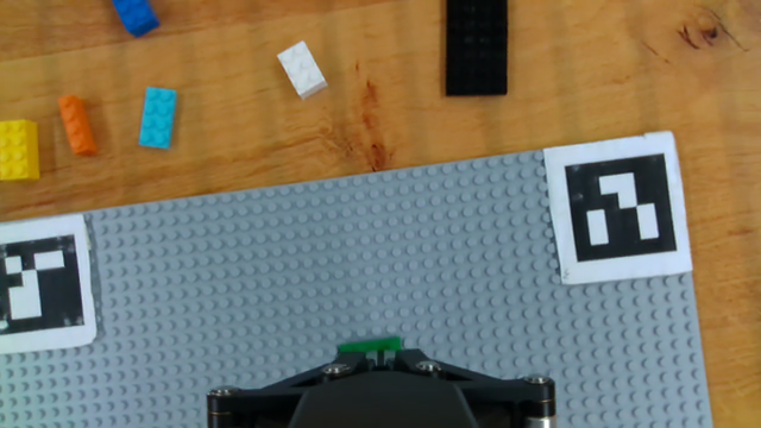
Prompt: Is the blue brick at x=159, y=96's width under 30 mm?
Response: Yep

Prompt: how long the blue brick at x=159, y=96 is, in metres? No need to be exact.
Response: That's around 0.03 m.

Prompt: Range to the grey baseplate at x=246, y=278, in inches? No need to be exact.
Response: It's about 11 in away.

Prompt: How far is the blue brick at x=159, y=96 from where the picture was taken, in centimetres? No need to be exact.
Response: Around 29 cm.

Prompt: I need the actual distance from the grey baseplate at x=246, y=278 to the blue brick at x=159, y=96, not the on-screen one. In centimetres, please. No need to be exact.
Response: I get 11 cm.

